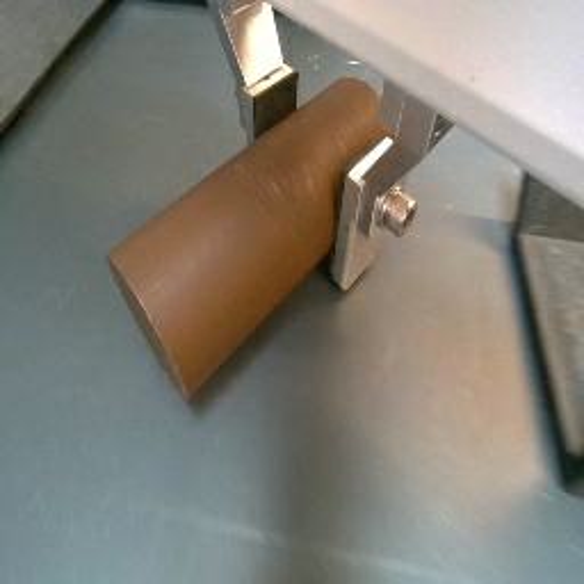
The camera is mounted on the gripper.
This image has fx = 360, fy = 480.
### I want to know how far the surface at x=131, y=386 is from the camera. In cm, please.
12.2cm

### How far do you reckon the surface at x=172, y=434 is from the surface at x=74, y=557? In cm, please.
3.5cm

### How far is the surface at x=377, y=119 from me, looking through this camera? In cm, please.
13.9cm

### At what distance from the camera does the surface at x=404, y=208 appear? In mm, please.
119mm

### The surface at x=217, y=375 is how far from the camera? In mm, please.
125mm

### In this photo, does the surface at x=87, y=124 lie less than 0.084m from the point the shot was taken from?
No

